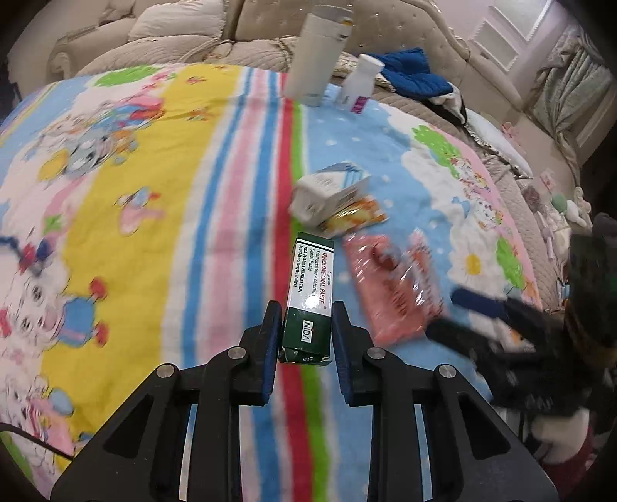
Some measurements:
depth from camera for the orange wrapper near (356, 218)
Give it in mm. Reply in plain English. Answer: The orange wrapper near (356, 218) lies at roughly 201 mm from the camera.
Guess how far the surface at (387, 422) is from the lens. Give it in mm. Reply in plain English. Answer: The depth of the surface at (387, 422) is 48 mm.
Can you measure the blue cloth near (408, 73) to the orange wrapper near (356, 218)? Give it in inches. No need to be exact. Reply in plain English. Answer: The orange wrapper near (356, 218) lies at a distance from the blue cloth near (408, 73) of about 53 in.
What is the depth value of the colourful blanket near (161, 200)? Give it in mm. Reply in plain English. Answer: From the lens, the colourful blanket near (161, 200) is about 164 mm away.
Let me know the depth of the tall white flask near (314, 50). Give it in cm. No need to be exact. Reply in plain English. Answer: Seen from the camera, the tall white flask near (314, 50) lies at a depth of 23 cm.
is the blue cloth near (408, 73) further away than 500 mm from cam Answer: Yep.
